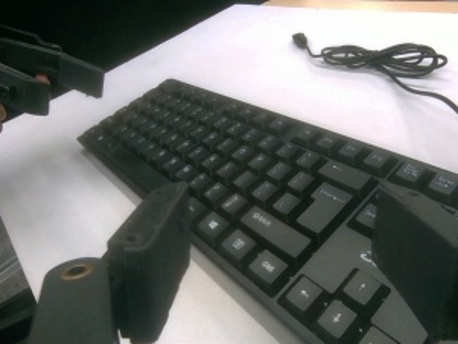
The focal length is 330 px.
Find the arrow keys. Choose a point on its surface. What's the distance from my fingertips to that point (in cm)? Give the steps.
Where the fingertips would meet: at (278, 202), depth ≈ 11.2 cm
Arrow keys: at (341, 303), depth ≈ 15.1 cm
Forward = object depth - fingertip depth = 15.1 - 11.2 = 3.9 cm
Right of the fingertips ≈ 3.2 cm
Down from the fingertips ≈ 4.9 cm
Straight-line distance = sqrt(forward^2 + right^2 + down^2) = sqrt(3.9^2 + 3.2^2 + 4.9^2) = 7.0 cm
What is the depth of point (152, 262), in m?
0.069
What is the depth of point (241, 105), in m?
0.299
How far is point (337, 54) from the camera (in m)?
0.365
